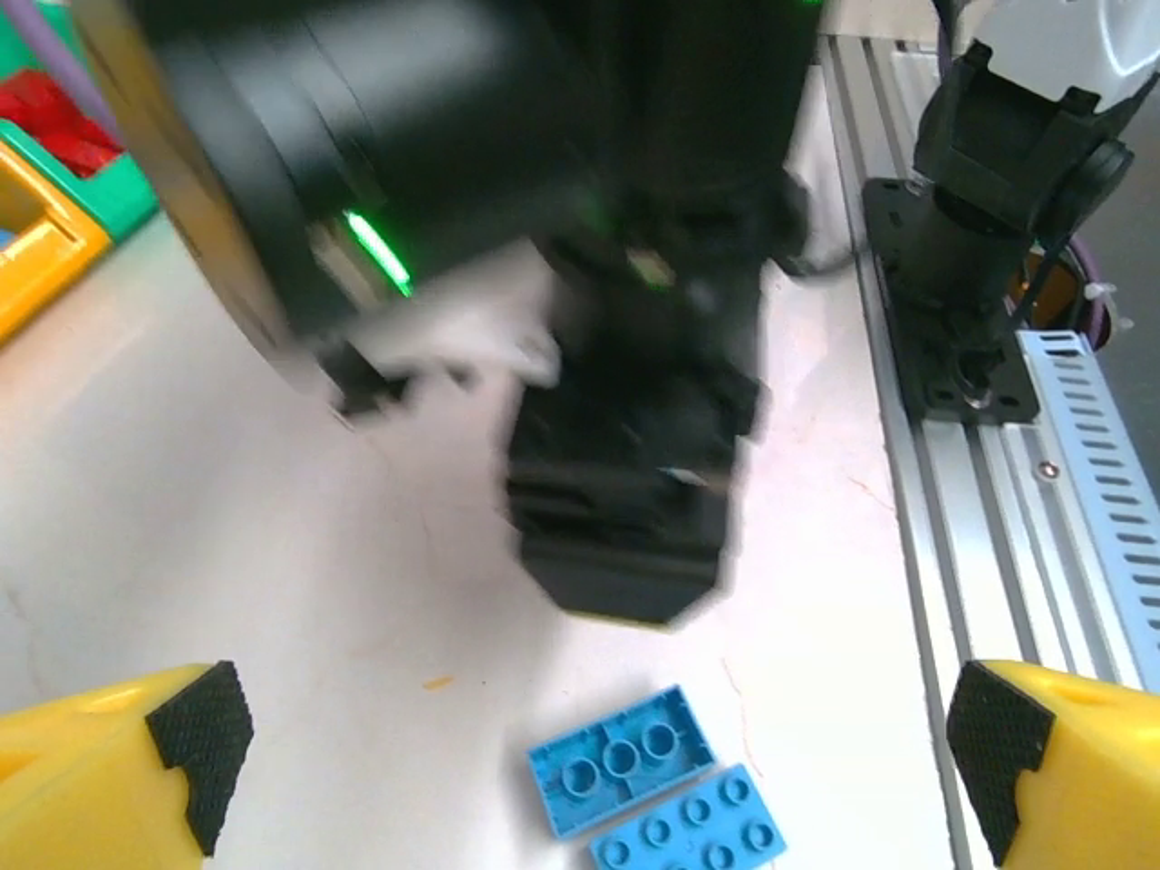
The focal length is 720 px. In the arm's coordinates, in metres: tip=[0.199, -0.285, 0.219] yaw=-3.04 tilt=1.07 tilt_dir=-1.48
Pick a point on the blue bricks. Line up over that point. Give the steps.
Blue bricks: pixel (617, 763)
Going straight down, the gripper lands at: (579, 856)
Offset right in the picture: about 0.014 m
Offset up in the picture: about 0.028 m
Picture right, in the arm's axes = (cos(yaw), sin(yaw)) = (cos(-3.04), sin(-3.04)) = (-0.995, -0.101)
Picture up, in the arm's axes = (-sin(yaw), cos(yaw)) = (0.101, -0.995)
Move = offset right * picture right + offset up * picture up = 0.014 * (-0.995, -0.101) + 0.028 * (0.101, -0.995) = (-0.011, -0.029) m
Target = tip + move = (0.199, -0.285) + (-0.011, -0.029) = (0.188, -0.314) m
Length of the move = sqrt((-0.011)^2 + (-0.029)^2) = 0.031 m
Lined up before the move (within 0.02 m)? 0.031 >= 0.02, so no
